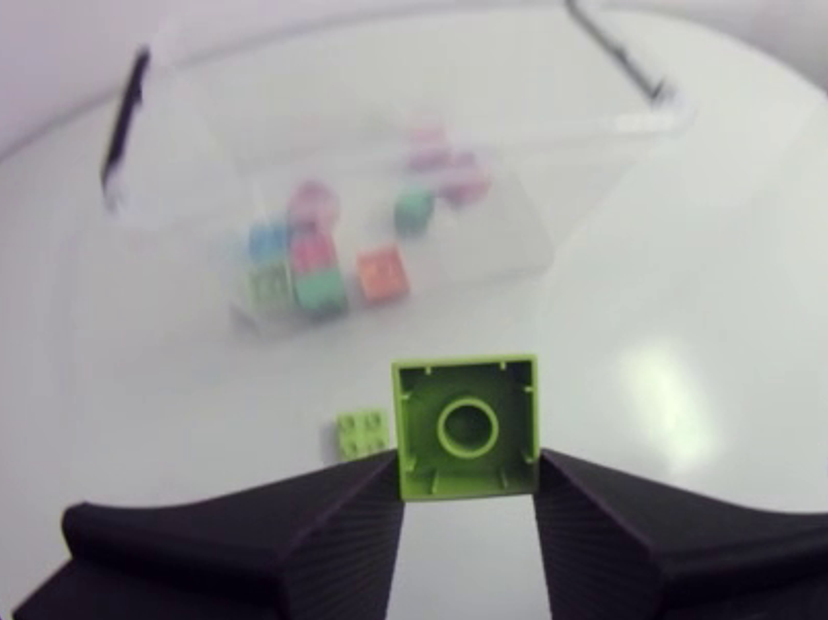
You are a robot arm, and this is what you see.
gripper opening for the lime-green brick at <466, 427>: 32 millimetres
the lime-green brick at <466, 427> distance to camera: 108 millimetres
